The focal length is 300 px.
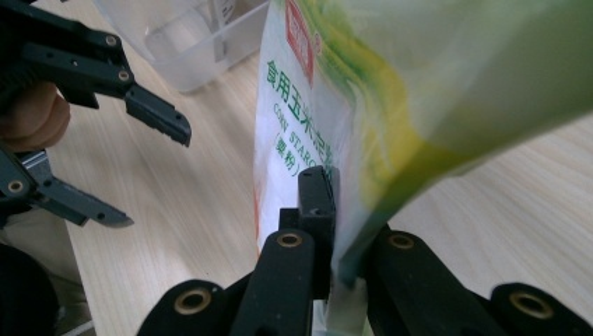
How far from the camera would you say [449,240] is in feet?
0.687

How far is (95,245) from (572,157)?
1.231 feet

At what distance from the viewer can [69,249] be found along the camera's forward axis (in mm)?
340

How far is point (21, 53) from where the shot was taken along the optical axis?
151 millimetres

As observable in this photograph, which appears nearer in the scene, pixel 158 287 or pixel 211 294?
pixel 211 294

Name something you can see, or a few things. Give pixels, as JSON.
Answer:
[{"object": "bag", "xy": [329, 133]}]

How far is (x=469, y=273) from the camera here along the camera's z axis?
7.81 inches

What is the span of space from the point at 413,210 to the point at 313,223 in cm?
16.6

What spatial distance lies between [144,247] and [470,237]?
0.800ft

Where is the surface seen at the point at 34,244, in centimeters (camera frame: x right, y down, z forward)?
(-30.2, 8.7, 34.8)

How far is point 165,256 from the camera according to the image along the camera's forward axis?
23.6 centimetres

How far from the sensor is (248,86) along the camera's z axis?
30.2 cm

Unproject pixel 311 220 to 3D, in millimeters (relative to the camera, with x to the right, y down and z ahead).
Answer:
(4, 13, 79)

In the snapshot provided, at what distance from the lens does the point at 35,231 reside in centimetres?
35.4

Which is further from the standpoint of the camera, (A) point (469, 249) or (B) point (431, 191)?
(B) point (431, 191)

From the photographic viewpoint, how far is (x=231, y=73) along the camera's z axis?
12.31 inches

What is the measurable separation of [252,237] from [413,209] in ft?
0.400

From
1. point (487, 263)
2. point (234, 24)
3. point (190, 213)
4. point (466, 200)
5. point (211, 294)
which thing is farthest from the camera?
point (234, 24)
